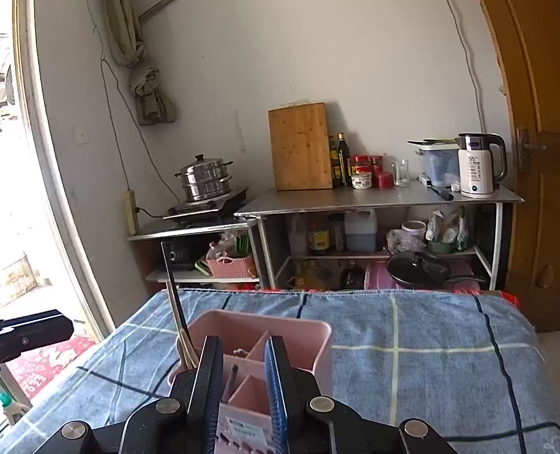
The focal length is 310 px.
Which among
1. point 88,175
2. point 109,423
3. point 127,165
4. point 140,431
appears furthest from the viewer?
point 127,165

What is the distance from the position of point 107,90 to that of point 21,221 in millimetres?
2456

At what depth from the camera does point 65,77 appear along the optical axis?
3.668 feet

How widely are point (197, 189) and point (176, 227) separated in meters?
0.21

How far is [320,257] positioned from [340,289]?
24.5 cm

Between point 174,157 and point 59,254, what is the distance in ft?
2.99

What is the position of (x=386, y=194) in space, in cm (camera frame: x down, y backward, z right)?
(-14.5, -125.8, 45.3)

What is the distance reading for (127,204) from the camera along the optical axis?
4.790ft

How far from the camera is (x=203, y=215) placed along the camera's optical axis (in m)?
1.36

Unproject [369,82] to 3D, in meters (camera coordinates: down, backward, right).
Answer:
(-0.732, -1.390, 0.461)

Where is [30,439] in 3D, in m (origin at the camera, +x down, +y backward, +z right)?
(0.310, -0.263, -0.370)

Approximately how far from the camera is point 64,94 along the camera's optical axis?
1127mm

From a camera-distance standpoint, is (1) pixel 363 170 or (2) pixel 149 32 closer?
(1) pixel 363 170

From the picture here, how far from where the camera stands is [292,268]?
1.65 meters

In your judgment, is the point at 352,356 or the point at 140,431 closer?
the point at 140,431

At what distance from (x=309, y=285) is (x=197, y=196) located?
723mm

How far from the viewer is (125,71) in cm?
148.8

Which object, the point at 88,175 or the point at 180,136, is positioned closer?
the point at 88,175

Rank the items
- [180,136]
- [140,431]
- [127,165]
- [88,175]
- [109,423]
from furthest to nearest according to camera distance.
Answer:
[180,136], [127,165], [88,175], [109,423], [140,431]

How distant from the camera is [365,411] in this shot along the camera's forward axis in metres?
0.30

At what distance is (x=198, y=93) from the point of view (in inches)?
64.86

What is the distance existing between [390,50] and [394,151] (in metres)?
0.54

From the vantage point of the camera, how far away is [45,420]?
0.31 meters
